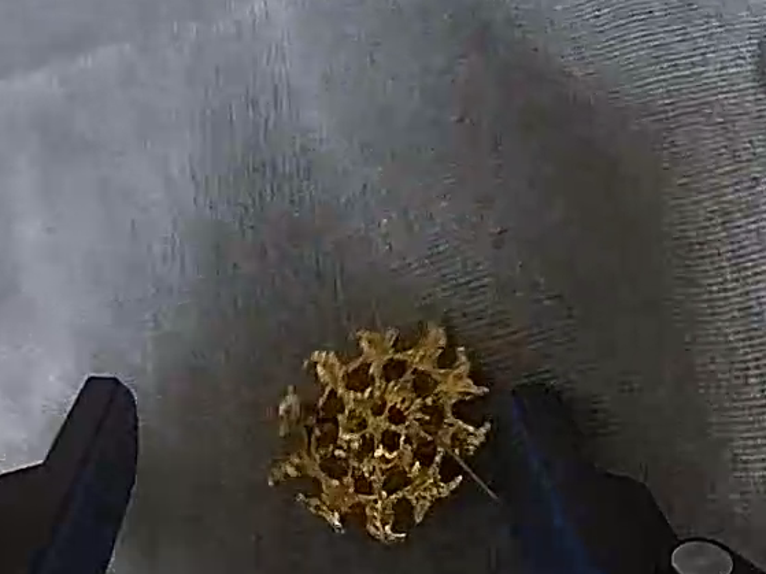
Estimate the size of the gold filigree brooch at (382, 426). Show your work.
Physical size: about 3.8 cm
Endpoints: (310, 514), (454, 340)
Size in the image = sqrt((454 - 310)^2 + (514 - 340)^2) = 226 px
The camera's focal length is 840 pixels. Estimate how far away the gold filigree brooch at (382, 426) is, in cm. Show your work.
Distance from the camera = focal length * physical size / size in the image = 840 * 3.8 / 226 = 14.1 cm
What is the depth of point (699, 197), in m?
0.13
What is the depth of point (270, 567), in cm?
13.5
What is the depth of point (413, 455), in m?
0.13
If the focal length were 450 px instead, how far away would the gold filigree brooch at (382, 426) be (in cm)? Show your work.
Distance from the camera = focal length * physical size / size in the image = 450 * 3.8 / 226 = 7.6 cm
